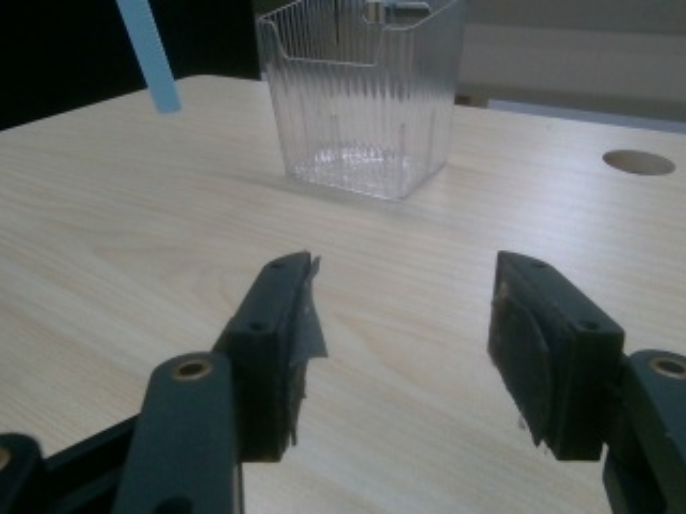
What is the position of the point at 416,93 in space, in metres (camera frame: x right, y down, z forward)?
(0.044, -0.096, 0.272)

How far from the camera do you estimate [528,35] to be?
1.43m

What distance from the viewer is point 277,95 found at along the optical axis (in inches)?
12.19

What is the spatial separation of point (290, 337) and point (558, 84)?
1.64 metres

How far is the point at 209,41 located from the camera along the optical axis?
1.01 meters

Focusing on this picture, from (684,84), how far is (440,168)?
53.12 inches

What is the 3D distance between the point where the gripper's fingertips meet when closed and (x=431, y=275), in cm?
12.9

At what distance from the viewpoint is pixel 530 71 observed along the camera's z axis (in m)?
1.48

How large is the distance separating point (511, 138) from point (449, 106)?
99 millimetres

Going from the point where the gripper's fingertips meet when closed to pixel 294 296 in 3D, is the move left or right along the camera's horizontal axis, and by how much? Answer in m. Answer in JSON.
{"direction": "left", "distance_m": 0.022}

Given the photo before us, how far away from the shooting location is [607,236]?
258mm

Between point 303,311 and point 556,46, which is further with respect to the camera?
point 556,46

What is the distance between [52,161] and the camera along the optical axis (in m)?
0.39

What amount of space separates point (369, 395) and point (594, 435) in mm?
112

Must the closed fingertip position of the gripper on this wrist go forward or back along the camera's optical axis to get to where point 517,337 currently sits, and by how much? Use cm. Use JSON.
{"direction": "back", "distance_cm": 2.6}

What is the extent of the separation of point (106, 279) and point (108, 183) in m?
0.13

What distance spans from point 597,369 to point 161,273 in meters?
0.23

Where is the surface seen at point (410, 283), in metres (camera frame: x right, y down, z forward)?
(0.034, 0.013, 0.233)

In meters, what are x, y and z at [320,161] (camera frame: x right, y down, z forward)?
(-0.015, -0.065, 0.319)

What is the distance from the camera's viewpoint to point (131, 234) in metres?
0.29

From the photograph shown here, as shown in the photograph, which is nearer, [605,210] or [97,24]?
[605,210]

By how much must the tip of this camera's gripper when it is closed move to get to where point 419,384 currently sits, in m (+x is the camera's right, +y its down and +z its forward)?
(0.016, 0.043, 0.068)

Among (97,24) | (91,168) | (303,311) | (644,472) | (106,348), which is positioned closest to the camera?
(644,472)

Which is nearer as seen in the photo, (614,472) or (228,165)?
(614,472)

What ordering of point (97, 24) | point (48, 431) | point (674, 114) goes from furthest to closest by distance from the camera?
point (674, 114) > point (97, 24) > point (48, 431)

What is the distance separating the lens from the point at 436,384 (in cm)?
18.0

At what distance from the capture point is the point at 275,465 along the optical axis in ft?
0.51
